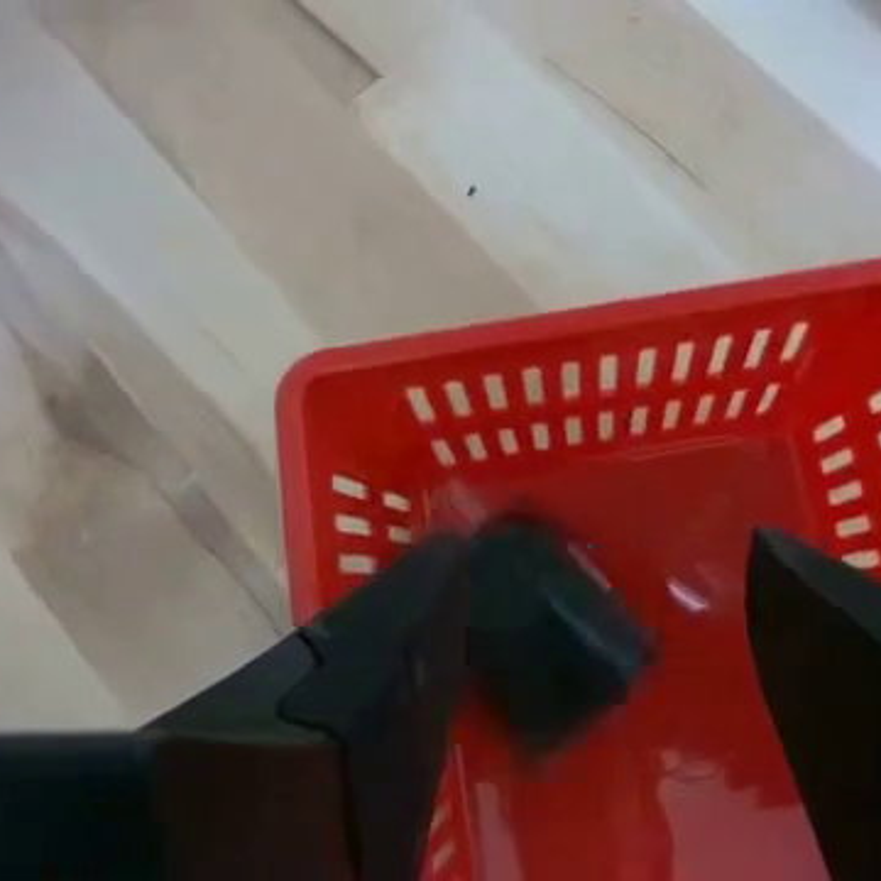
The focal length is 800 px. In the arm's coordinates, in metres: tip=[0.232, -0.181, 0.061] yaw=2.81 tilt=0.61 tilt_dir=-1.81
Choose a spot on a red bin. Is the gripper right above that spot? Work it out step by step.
Red bin: pixel (627, 417)
Spot straight below the gripper: (616, 596)
Error right in the image ≈ 0.002 m
Error up in the image ≈ 0.036 m
Image right, in the arm's axes = (cos(yaw), sin(yaw)) = (cos(2.81), sin(2.81)) = (-0.946, 0.326)
Image up, in the arm's axes = (-sin(yaw), cos(yaw)) = (-0.326, -0.946)
Move = error right × image right + error up × image up = 0.002 × (-0.946, 0.326) + 0.036 × (-0.326, -0.946) = (-0.014, -0.033) m
Target = tip + move = (0.232, -0.181) + (-0.014, -0.033) = (0.218, -0.214) m
Distance to move = √((-0.014)² + (-0.033)²) = 0.036 m
Lined up (within 0.02 m)? 0.036 ≥ 0.02, so no
